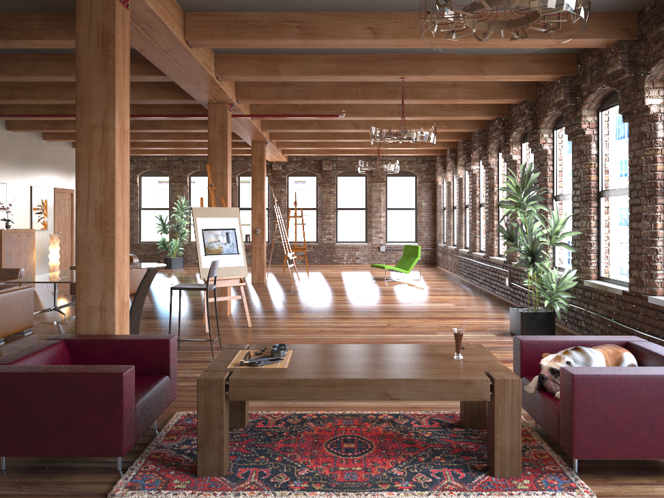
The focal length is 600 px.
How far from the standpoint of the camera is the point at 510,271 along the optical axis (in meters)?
10.2

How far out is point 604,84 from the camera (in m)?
6.40

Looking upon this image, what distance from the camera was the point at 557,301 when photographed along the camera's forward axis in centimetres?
795

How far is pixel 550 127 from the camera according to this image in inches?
334

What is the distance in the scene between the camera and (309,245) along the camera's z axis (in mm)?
17972

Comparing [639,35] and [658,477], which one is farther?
[639,35]

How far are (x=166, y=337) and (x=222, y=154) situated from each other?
4.91m

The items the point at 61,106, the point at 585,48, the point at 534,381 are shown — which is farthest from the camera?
the point at 61,106

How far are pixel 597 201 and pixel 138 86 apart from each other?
6383 mm

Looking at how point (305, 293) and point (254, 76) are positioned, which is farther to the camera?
point (305, 293)

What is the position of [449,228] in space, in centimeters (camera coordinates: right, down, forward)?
(311, -55, 1596)

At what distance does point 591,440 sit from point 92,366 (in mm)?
2703

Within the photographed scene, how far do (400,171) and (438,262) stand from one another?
2.95 meters

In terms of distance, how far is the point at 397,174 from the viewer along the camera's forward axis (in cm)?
1799

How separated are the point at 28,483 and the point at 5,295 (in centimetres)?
436

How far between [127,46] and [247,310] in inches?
166

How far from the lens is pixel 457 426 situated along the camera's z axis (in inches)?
162

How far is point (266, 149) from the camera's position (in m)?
13.3

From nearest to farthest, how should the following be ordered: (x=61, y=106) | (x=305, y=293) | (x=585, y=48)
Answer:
(x=585, y=48)
(x=61, y=106)
(x=305, y=293)

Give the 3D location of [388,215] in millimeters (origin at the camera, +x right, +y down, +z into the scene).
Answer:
(1686, -994, 18066)

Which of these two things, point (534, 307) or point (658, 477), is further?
point (534, 307)

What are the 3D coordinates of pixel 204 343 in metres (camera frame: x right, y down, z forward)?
(-1.45, 1.07, 6.91)

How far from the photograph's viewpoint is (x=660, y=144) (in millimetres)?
5583
